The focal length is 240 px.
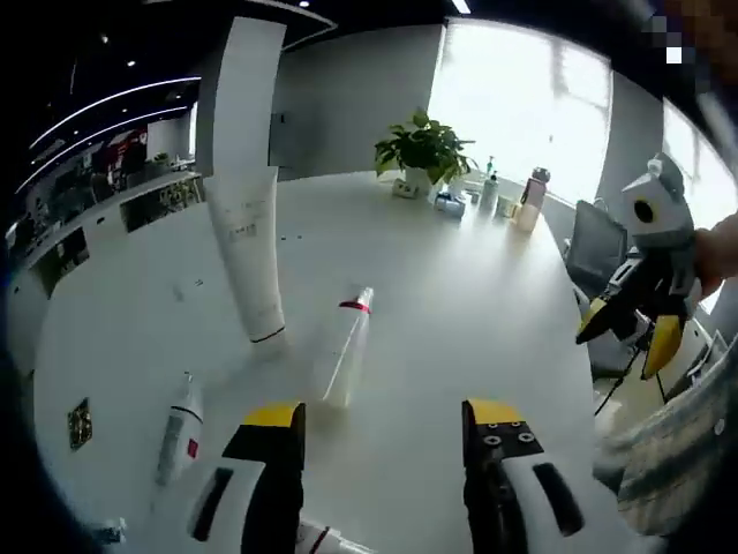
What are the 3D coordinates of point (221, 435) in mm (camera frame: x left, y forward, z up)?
(138, 152, -125)

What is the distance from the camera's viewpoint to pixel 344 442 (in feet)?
0.57

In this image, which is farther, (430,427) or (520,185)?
(520,185)

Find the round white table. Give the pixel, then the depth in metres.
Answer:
[484, 312], 0.346 metres

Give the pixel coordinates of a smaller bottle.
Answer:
(178, 421)

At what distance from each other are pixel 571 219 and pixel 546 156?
60.2 cm

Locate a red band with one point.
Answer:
(356,306)

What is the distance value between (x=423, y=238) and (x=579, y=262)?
828mm

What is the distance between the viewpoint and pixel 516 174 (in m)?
1.73

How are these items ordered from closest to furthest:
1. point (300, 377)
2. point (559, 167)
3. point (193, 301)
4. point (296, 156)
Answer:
point (300, 377) → point (193, 301) → point (559, 167) → point (296, 156)

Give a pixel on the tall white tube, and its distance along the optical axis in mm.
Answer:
[250,260], 170 mm

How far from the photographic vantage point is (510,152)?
1656 millimetres

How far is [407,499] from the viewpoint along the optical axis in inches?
5.36

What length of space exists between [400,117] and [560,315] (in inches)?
92.49

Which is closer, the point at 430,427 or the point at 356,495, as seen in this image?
the point at 356,495

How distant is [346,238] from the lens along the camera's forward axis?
1.631 feet

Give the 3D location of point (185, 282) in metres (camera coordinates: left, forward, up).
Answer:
(0.326, 0.313, 0.017)

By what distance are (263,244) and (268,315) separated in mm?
68

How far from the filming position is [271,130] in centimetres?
260.8

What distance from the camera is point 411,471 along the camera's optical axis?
6.18 inches

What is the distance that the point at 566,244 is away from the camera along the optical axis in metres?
1.21
